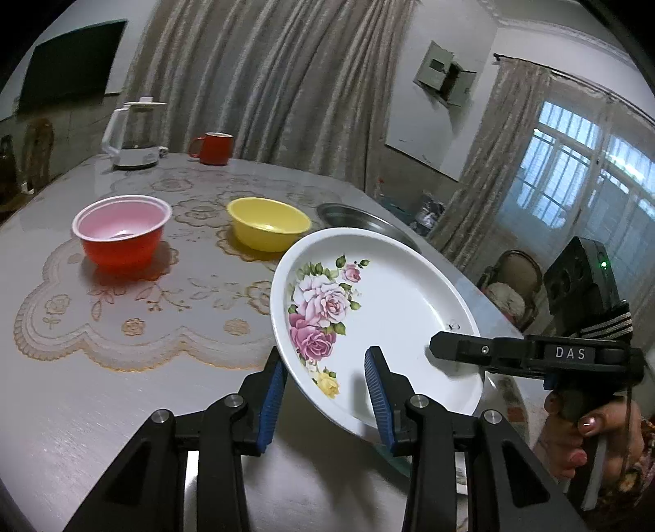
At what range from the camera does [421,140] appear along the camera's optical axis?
2.249m

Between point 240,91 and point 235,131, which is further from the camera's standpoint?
point 235,131

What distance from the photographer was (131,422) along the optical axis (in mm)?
109

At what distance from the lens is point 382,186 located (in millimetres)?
2413

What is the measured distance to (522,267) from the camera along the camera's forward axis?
1.657 m

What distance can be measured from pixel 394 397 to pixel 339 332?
0.073 meters

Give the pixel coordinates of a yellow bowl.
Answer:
[268,223]

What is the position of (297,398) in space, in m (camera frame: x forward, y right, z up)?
(0.177, -0.021, -0.086)

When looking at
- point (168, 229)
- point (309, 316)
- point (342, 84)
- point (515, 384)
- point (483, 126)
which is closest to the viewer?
point (309, 316)

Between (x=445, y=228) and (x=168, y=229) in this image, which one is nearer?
(x=168, y=229)

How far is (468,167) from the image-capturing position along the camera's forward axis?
205.4 cm

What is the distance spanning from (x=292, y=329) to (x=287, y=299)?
0.016 m

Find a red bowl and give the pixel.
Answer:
[122,235]

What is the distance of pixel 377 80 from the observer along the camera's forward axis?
4.550ft

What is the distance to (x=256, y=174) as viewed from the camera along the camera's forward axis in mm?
626

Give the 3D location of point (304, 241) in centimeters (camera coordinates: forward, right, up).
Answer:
(15.8, -1.3, 2.8)

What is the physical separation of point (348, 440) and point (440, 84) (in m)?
2.881

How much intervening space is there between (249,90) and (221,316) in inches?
72.00

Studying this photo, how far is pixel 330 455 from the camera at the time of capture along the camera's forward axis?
0.147m
